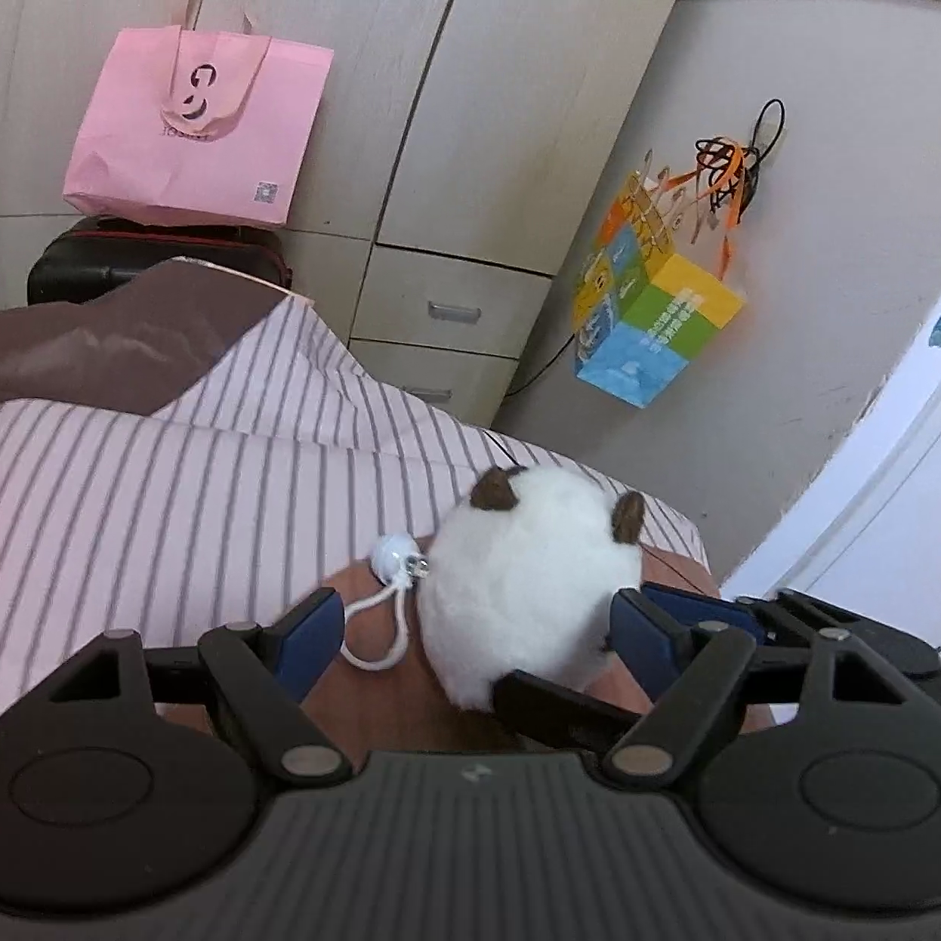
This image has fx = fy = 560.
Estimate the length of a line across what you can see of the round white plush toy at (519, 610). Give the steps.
Real span ≈ 7.9 cm
Edge pixels: (486, 710), (566, 470)
Apparent span = sqrt((566 - 486)^2 + (710 - 470)^2) = 253 px
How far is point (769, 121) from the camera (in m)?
0.537
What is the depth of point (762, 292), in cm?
55.3
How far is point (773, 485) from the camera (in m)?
0.522
